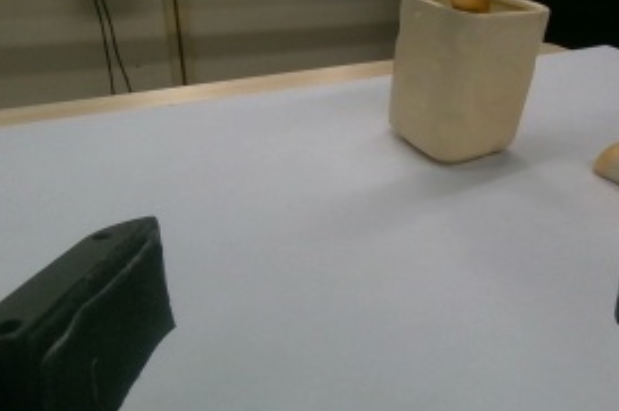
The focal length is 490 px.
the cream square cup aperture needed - 0.098 metres.
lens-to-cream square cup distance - 0.313 metres.
